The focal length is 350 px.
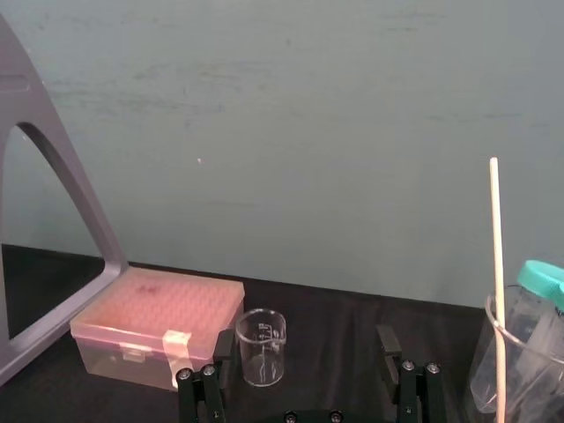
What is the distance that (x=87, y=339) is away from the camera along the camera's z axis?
261mm

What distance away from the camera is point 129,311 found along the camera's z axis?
276mm

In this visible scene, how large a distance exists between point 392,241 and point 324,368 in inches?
15.94

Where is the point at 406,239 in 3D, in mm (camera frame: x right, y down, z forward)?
(224, 41, 641)

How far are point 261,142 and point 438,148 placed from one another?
0.983 ft

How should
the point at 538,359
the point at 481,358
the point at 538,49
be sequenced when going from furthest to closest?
1. the point at 538,49
2. the point at 481,358
3. the point at 538,359

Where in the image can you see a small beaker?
(262, 346)

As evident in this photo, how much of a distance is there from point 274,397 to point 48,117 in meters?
0.290

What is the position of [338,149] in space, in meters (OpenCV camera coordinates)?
(0.092, -0.117, 0.600)

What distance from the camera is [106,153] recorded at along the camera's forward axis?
2.273ft

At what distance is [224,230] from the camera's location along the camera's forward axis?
2.335 ft

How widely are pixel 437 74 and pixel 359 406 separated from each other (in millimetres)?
481

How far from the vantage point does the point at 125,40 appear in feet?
1.954

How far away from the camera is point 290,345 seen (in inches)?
12.31

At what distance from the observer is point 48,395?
10.38 inches

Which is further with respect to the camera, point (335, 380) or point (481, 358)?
point (335, 380)

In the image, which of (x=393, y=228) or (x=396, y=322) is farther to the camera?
(x=393, y=228)

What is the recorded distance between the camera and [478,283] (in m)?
0.647
